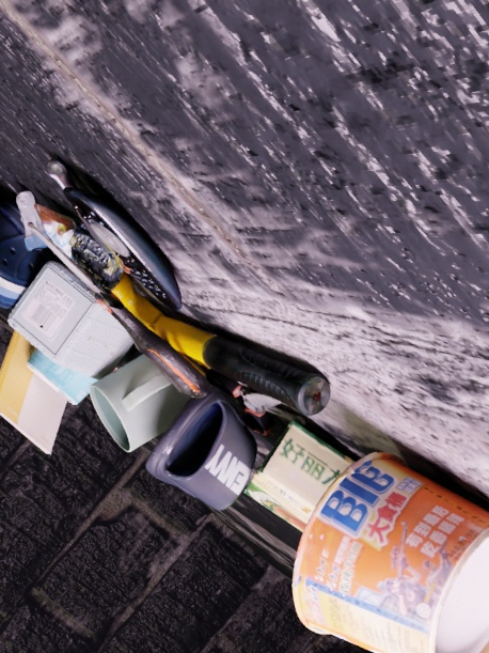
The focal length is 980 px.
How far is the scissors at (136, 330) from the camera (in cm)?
90.0
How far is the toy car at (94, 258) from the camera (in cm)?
88.2
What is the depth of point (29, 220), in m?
0.931
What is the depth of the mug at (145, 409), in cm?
101.8
